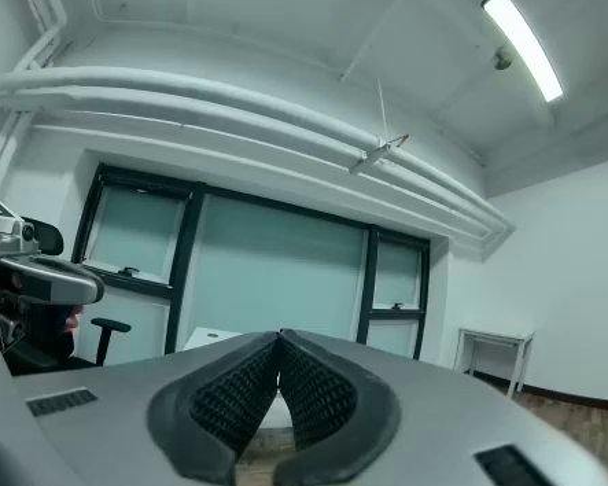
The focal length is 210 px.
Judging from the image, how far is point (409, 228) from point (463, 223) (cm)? Around 89.8 cm.
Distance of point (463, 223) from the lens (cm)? 227.1 cm.
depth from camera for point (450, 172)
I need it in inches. Around 87.3 in.
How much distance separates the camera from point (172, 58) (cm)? I'd say 116.2 cm.
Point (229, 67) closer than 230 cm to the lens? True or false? true
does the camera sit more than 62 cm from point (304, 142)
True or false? true
